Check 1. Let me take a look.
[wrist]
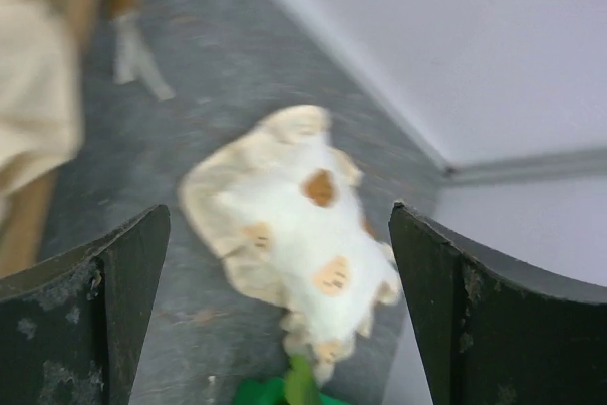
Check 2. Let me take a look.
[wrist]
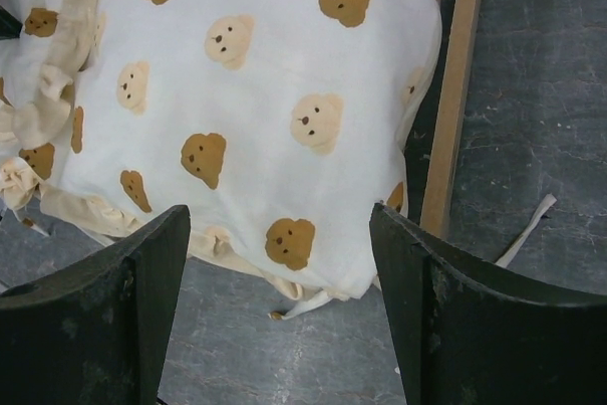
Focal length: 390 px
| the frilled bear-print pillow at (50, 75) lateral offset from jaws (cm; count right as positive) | -20 |
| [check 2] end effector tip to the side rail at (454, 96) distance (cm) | 16 |
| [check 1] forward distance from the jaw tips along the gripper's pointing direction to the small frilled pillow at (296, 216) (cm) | 11 |
